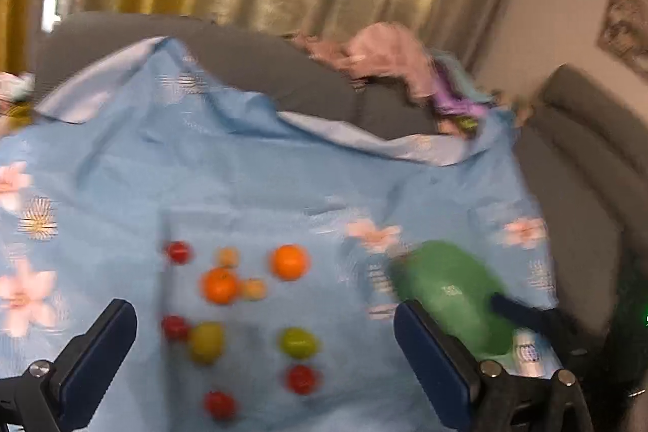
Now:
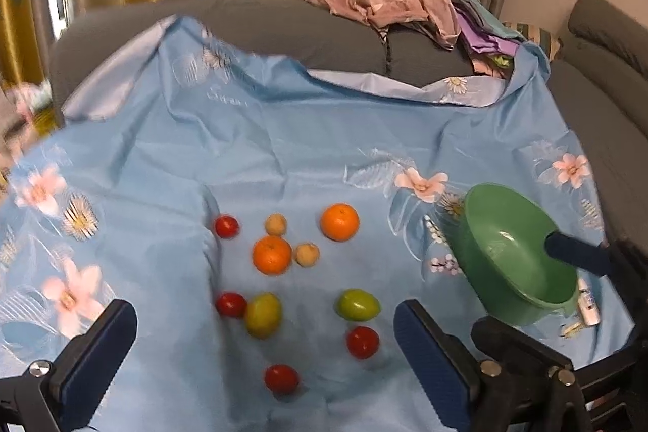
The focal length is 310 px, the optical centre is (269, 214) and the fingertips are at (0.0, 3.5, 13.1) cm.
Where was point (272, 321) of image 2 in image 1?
[215, 349]
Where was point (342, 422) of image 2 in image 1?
out of view
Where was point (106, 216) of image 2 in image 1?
[65, 222]
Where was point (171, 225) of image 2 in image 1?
[127, 242]
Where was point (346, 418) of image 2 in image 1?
out of view
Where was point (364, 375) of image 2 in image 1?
[301, 410]
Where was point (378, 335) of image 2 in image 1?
[316, 373]
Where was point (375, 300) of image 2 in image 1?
[316, 340]
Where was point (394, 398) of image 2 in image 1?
out of view
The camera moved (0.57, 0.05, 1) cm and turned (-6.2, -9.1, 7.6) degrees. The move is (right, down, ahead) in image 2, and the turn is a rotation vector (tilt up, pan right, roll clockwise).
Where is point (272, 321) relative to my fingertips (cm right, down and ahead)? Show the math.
In image 1: (215, 349)
Lens distortion: too large to triangulate
Depth by eye ≈ 25.2 cm
Right of the camera ≈ 0.3 cm
Down from the camera ≈ 9.1 cm
Offset = (right, down, depth) - fingertips = (0.3, 9.1, 25.2) - (0.0, 3.5, 13.1) = (0.3, 5.6, 12.1) cm
Between the fingers? no
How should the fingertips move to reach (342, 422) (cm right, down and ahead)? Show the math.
In image 1: out of view, so can't triangulate
Depth by eye ≈ 19.3 cm
Right of the camera ≈ 5.6 cm
Down from the camera ≈ 15.9 cm
Offset = (right, down, depth) - fingertips = (5.6, 15.9, 19.3) - (0.0, 3.5, 13.1) = (5.6, 12.4, 6.2) cm
Between the fingers? no
